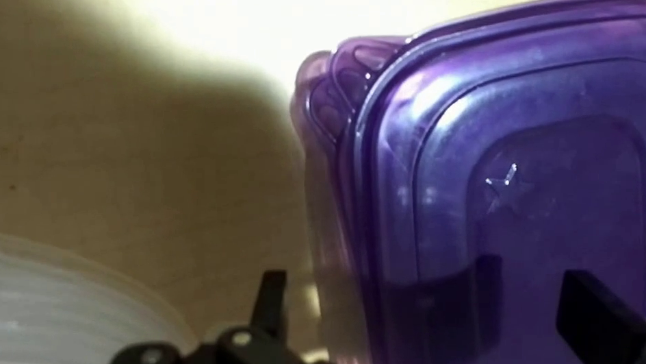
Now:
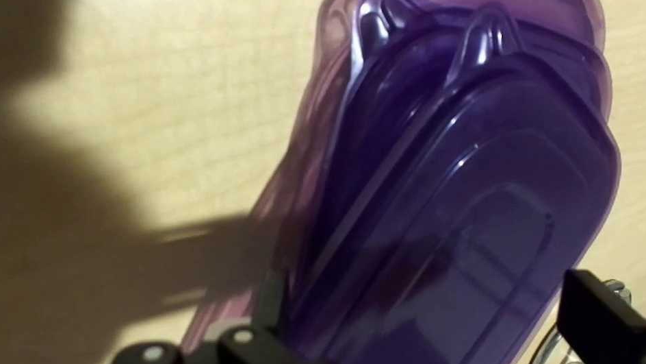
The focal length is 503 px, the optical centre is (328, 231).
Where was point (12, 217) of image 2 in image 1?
[219, 307]
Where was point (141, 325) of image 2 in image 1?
out of view
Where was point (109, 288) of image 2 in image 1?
out of view
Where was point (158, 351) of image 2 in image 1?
on the gripper
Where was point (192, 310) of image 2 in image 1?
out of view
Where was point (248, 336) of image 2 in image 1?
on the gripper
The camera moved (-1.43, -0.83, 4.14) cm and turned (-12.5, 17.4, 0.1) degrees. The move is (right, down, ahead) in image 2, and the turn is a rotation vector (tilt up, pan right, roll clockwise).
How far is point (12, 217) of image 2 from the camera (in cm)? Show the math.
In image 1: (219, 307)
Lens distortion: small
Corrected for the turn = (219, 307) rotated by (12.5, -17.4, -0.1) degrees = (44, 199)
Parallax in x = 44 - 12 = 32 px
Pixels from centre = 44 - 328 = -284 px
Depth = (focal length · move right - pixels from centre · move ahead) / parallax = (503 · (-1.43) - (-284) · 4.14) / 32 = (-719.29 - (-1175.76)) / 32 = 456.47 / 32 = 14.3 cm
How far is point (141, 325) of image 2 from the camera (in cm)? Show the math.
In image 1: out of view, so can't triangulate
Depth by eye ≈ 18.8 cm
